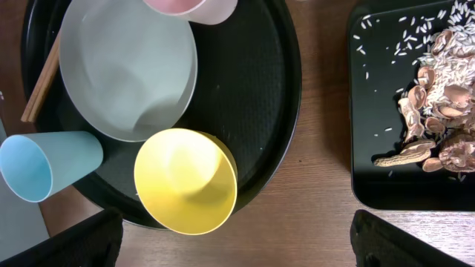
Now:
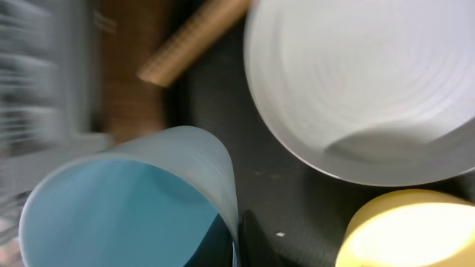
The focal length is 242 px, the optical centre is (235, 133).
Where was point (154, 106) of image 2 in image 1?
hidden
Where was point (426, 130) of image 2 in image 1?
[172, 98]
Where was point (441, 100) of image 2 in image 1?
[170, 79]
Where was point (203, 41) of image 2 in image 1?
[44, 88]
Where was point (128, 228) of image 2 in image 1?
out of view
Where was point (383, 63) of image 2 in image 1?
[137, 69]
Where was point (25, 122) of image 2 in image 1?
out of view
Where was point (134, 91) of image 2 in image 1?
[29, 133]
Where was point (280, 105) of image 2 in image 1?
[100, 111]
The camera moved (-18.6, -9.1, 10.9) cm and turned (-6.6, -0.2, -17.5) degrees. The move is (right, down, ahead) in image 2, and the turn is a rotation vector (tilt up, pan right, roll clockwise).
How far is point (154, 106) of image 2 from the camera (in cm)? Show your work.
In image 1: hidden, so can't triangulate
Depth ~ 24.1 cm
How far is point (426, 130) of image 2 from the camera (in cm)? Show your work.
In image 1: (172, 98)
Lens distortion: small
Without the rotation = (172, 98) rotated by (6.6, 0.2, 17.5) degrees = (189, 52)
Disparity in x = 189 - 426 = -237 px
Pixels from centre = 189 - 235 = -46 px
Depth = (focal length * move right - pixels from centre * move ahead) / disparity = (242 * (-18.6) - (-46) * 10.9) / (-237) = (-4501.2 - (-501.4)) / (-237) = -3999.8 / (-237) = 16.9 cm
